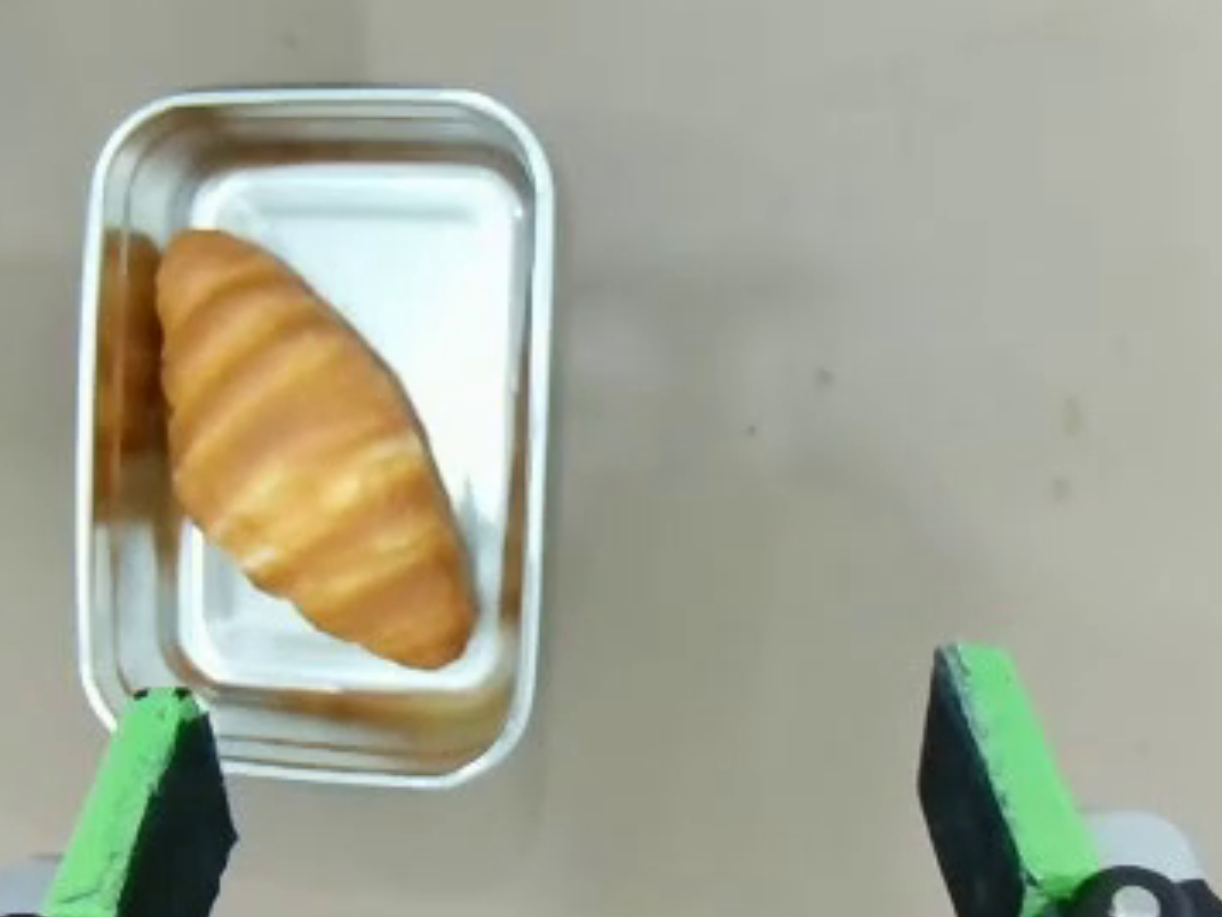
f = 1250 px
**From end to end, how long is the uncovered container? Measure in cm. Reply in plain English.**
19.9 cm or so.

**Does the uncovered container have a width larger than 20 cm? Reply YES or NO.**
NO.

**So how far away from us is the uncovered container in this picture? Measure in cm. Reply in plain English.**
About 37.3 cm from the camera.

